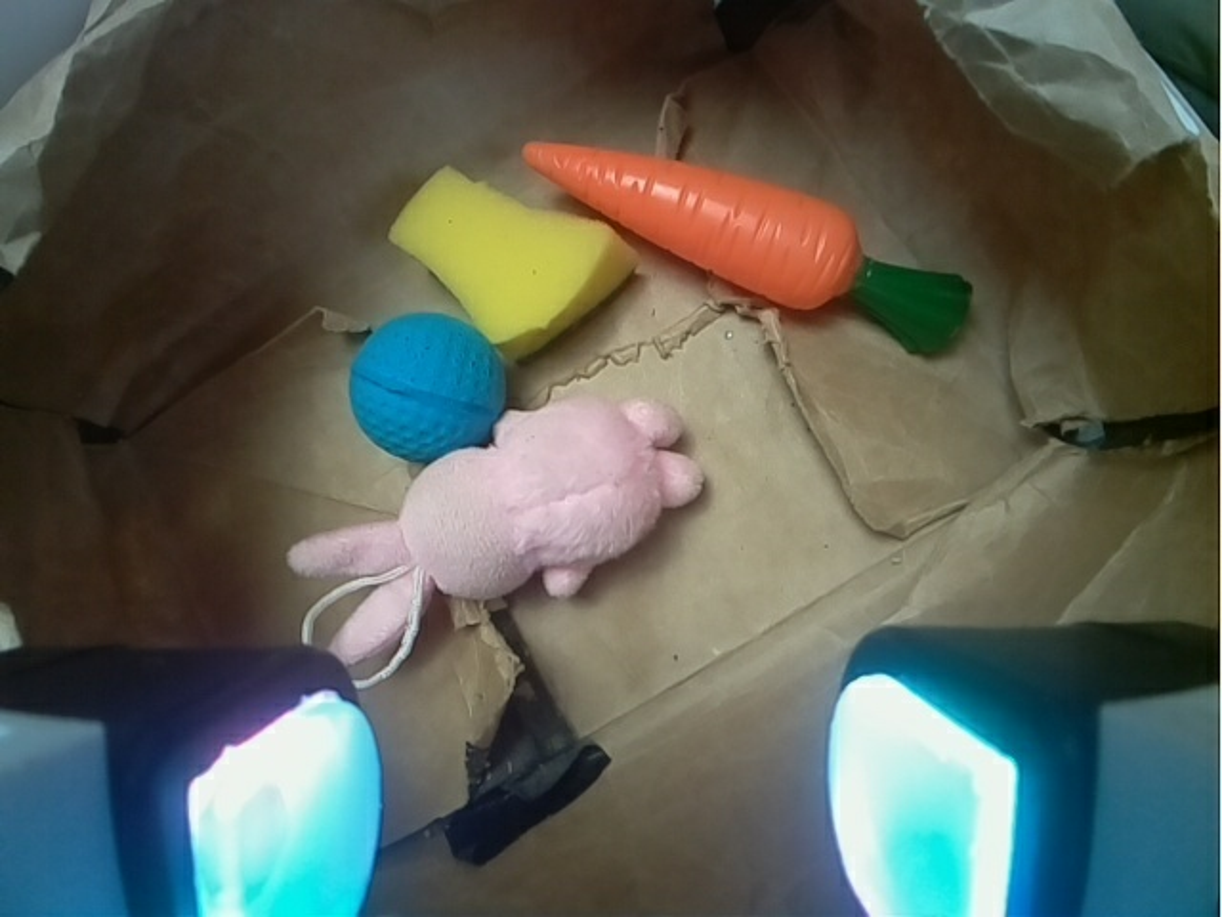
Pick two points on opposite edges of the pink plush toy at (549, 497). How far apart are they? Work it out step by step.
Real span: about 10.4 cm
Opposite edges: (343, 626), (677, 418)
Apparent span = sqrt((677 - 343)^2 + (626 - 418)^2) = 393 px
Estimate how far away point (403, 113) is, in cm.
18.3
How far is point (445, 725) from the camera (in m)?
0.177
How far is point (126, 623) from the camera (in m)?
0.180
